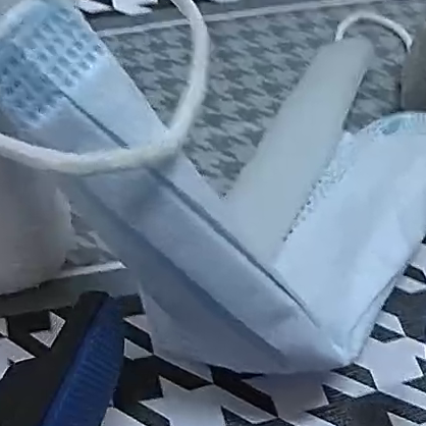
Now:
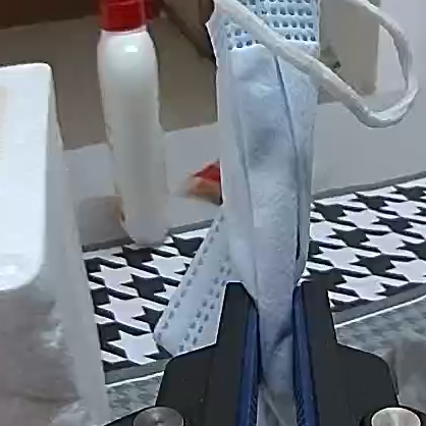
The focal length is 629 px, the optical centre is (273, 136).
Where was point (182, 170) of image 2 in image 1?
out of view
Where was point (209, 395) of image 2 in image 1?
on the gripper
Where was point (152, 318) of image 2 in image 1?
out of view
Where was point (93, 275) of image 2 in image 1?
out of view
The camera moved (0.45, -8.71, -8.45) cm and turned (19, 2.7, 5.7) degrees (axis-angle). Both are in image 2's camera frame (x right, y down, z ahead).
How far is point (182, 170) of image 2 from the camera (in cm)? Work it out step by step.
In image 1: out of view, so can't triangulate
Depth by eye: about 51.9 cm
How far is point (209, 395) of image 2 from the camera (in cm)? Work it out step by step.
In image 1: it moves with the camera, so can't triangulate
Depth by eye: about 8.7 cm
